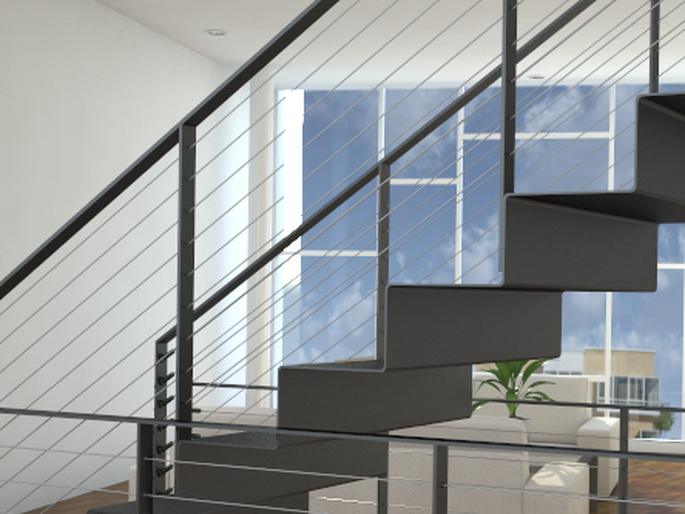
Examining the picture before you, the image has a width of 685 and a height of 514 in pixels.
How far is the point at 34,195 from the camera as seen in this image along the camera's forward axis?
6152mm

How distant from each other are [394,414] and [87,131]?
3888 millimetres

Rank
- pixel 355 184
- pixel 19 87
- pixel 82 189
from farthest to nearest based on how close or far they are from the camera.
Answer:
pixel 82 189 → pixel 19 87 → pixel 355 184

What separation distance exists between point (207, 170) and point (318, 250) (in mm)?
1391

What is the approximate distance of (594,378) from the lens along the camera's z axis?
8.96 meters

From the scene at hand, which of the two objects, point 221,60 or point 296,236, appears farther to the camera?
point 221,60

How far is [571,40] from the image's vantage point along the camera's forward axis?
7550 millimetres

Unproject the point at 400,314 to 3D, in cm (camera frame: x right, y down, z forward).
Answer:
(11, 11, 267)

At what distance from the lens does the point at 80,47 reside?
661 centimetres

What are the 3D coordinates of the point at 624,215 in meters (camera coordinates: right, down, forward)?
(0.62, -0.09, 3.01)

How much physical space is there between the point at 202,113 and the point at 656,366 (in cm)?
653

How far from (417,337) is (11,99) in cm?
367

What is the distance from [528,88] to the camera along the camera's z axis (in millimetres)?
9161

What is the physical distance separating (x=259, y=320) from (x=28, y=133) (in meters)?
2.69

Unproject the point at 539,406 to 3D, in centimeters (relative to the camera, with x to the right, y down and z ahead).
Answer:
(105, 80, 724)

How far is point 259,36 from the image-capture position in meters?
7.59

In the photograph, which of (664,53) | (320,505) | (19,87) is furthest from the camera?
(664,53)

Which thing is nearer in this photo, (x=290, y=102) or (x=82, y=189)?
(x=82, y=189)

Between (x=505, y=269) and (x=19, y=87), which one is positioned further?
(x=19, y=87)

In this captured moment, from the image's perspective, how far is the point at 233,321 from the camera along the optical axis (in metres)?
8.80

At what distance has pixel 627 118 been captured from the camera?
29.5 feet

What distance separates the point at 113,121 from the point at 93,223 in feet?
1.88

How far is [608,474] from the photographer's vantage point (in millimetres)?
6630
